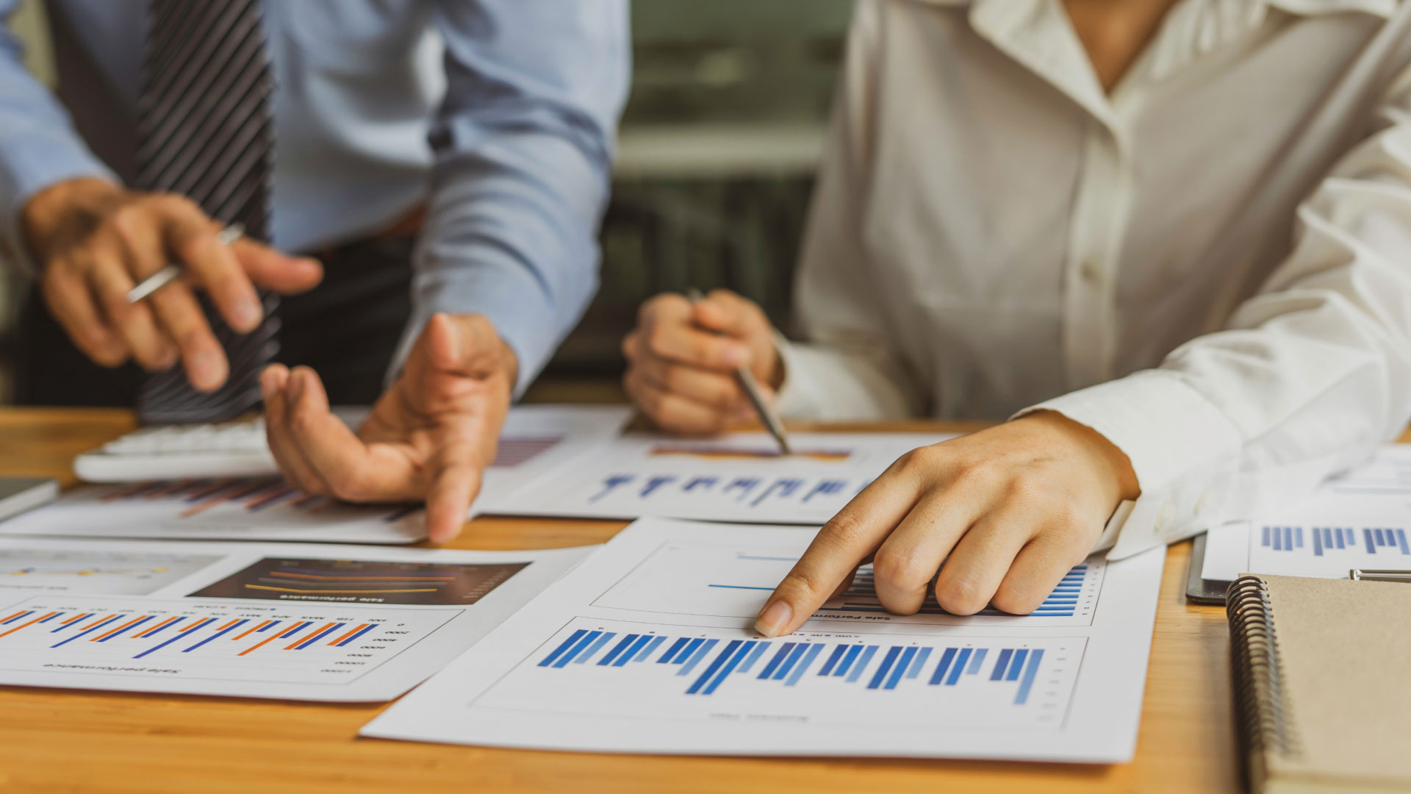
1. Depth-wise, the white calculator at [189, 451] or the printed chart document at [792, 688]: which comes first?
The printed chart document is in front.
